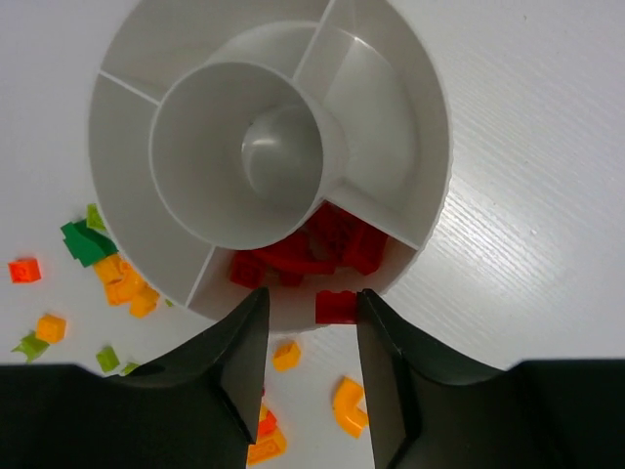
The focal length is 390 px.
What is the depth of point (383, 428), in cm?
9.0
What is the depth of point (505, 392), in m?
0.040
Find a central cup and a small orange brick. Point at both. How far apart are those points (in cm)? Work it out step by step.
Central cup: at (248, 153), depth ≈ 22.0 cm
Small orange brick: at (51, 326), depth ≈ 28.5 cm
Difference across the image ≈ 19.7 cm
Depth difference = 28.5 - 22.0 = 6.5 cm
Straight-line distance = √(difference across the image² + depth difference²) = √(19.7² + 6.5²) = 20.7 cm
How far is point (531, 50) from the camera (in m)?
0.211
